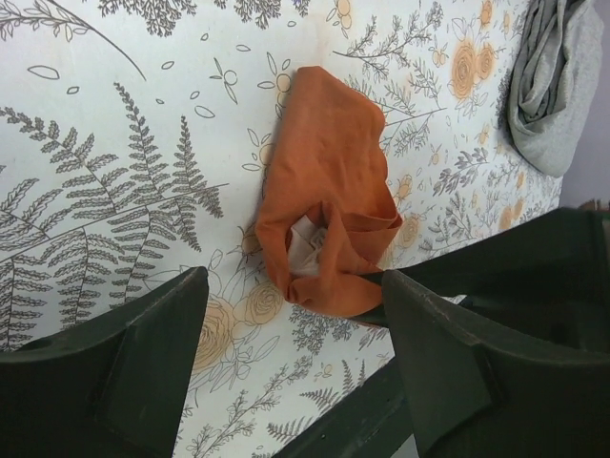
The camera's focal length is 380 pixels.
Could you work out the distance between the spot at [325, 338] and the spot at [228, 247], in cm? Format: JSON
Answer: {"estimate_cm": 11.1}
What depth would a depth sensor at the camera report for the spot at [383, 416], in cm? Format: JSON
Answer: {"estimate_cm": 34.6}
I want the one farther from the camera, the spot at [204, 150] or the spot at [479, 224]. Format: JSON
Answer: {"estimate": "spot at [479, 224]"}
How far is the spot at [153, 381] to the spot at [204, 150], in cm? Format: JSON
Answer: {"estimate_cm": 10.4}
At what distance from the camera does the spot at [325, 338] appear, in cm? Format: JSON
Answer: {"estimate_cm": 25.9}
